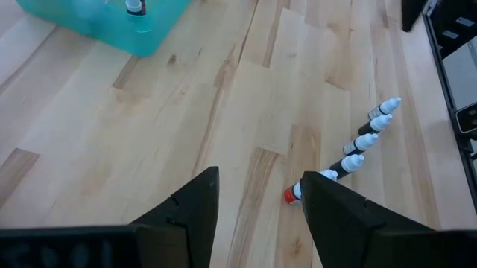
Operator: After a pan to centre the tiny white-capped bottle at column 378, row 123 that goes twice as far as needed, on which side of centre does the tiny white-capped bottle at column 378, row 123 end up, right or left?
Robot: left
Operator: If the robot's rightward approach in the camera view was meant to end in line with the small white-capped bottle at column 292, row 193, which error did it make, stopped short or overshot?
Robot: stopped short
Operator: After giving the photo a quarter turn to the right, is the gripper below or above the tiny white-capped bottle at column 378, row 123?
Robot: above
Operator: Relative to the small white-capped bottle at column 292, row 193, is a leftward gripper move in the camera view a move away from or toward it?
Robot: away from
